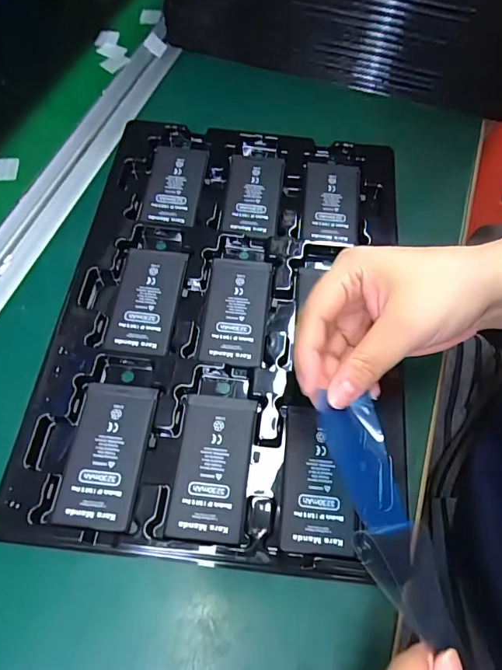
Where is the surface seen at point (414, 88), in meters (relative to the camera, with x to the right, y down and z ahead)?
(0.151, -0.225, 0.423)

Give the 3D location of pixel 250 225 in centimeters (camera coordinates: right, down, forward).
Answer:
(0.0, -8.3, 34.8)

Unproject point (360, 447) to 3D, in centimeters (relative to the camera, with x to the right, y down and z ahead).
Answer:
(6.6, 6.8, 26.0)

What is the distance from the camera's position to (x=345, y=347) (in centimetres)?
27.2

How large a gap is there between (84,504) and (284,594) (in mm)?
121

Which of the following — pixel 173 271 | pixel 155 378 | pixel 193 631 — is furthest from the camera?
pixel 173 271

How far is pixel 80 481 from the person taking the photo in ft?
0.812

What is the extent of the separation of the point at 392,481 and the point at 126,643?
0.547 ft

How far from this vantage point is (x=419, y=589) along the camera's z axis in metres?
0.293

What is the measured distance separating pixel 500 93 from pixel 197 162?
272 mm

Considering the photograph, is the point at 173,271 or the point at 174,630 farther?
the point at 173,271

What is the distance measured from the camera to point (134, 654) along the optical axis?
0.212 meters

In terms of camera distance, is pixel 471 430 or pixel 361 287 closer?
pixel 361 287

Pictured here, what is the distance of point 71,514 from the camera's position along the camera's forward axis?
23.8 cm

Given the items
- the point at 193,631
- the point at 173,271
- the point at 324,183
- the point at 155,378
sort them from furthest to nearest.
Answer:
1. the point at 324,183
2. the point at 173,271
3. the point at 155,378
4. the point at 193,631

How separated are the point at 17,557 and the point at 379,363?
8.66 inches

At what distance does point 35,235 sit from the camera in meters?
0.349

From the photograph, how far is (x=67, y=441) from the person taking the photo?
26.3 cm

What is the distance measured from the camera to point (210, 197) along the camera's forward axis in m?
0.364

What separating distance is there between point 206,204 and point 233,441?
0.193 meters

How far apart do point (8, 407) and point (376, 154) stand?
0.337 meters

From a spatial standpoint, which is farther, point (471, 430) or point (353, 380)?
point (471, 430)

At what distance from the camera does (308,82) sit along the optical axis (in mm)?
448
